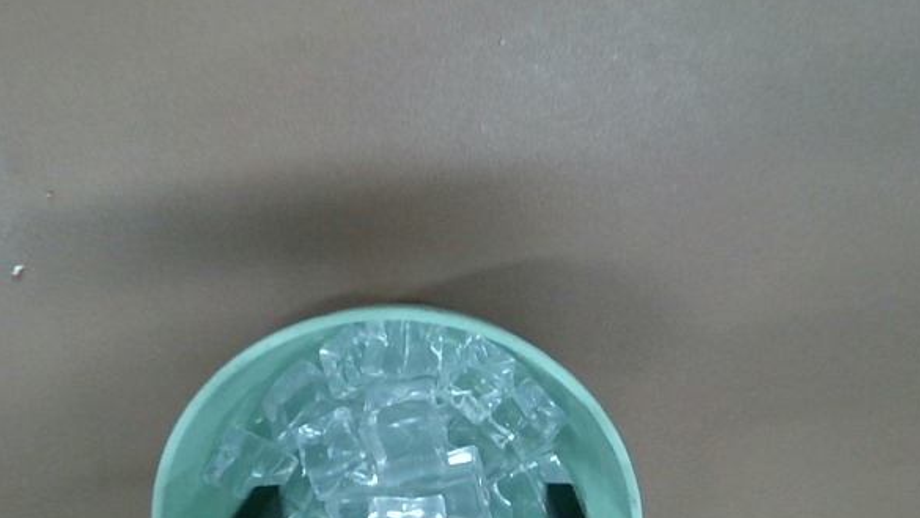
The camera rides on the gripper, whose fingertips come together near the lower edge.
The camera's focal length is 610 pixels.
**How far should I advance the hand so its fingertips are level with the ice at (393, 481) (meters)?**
0.029

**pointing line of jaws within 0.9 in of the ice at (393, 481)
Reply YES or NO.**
YES

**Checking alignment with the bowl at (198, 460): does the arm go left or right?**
left

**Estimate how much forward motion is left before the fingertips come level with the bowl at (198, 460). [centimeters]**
1.2

